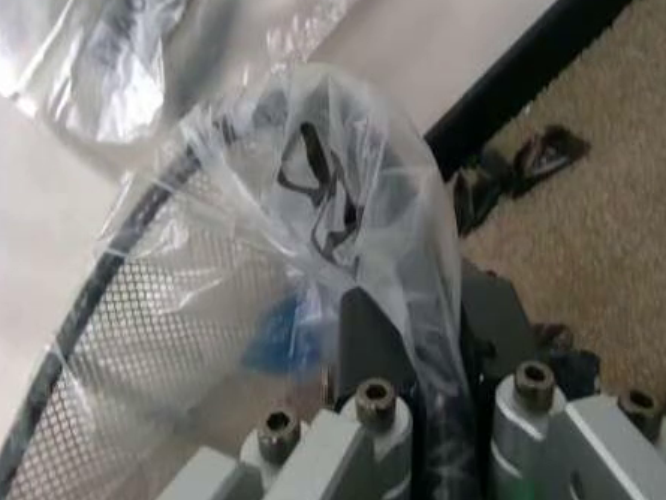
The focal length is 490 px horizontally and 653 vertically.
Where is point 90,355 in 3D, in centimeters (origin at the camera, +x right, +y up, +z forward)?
(-10.8, -3.6, 22.2)

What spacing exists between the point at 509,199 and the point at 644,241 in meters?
0.121

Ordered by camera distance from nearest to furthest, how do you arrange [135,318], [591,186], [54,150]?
1. [135,318]
2. [591,186]
3. [54,150]

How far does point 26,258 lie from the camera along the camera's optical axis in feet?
1.693

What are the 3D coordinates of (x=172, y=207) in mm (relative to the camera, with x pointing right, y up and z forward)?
(-63, 12, 197)

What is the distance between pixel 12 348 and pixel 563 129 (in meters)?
0.628

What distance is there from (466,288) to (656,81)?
0.361 meters

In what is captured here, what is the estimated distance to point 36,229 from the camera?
498 millimetres

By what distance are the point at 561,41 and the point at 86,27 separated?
0.382 metres

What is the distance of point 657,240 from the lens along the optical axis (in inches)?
13.03

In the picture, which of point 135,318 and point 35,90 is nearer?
point 135,318

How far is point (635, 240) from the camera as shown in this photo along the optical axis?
342 mm

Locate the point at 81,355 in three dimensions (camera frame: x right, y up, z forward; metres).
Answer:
(-0.112, -0.035, 0.221)

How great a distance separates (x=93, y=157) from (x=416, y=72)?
0.890 feet

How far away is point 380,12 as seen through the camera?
1.317 ft

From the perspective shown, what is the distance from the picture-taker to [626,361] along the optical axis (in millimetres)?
319

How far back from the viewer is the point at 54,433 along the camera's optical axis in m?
0.219

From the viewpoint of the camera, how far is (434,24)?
16.24 inches

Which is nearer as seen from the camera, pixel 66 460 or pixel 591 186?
pixel 66 460

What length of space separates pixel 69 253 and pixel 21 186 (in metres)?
0.070

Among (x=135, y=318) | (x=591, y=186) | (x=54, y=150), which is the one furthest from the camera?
(x=54, y=150)

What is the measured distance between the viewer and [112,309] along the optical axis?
21.9cm

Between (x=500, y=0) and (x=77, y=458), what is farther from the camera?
(x=500, y=0)
